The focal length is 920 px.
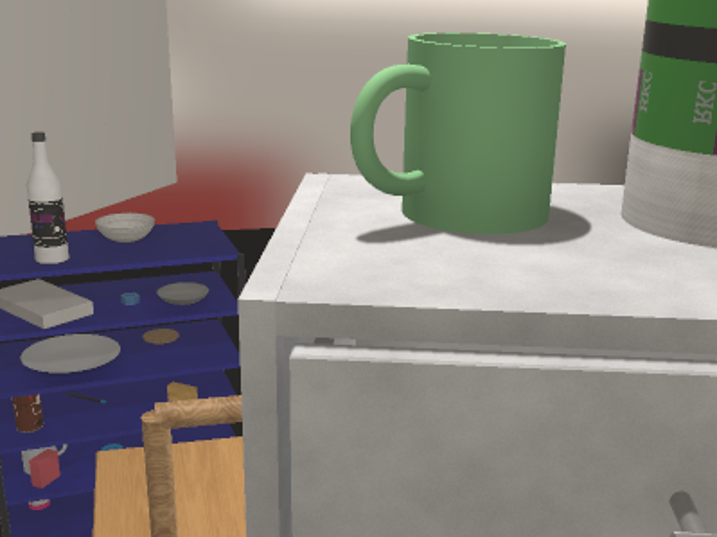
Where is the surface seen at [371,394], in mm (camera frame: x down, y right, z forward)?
(44, 4, 321)

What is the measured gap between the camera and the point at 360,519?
0.338 metres

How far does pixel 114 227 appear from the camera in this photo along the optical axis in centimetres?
244.9

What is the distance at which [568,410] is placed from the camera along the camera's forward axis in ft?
1.042

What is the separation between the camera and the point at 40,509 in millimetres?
2531

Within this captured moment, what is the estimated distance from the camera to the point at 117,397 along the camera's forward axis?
2.530m

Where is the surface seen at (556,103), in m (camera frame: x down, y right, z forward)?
(-0.073, 0.088, 0.408)

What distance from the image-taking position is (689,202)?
397 mm

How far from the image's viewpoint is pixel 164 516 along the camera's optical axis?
31.46 inches

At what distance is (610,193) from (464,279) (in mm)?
170

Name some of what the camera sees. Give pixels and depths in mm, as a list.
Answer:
- mug (469, 130): 395 mm

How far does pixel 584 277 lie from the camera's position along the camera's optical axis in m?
0.356
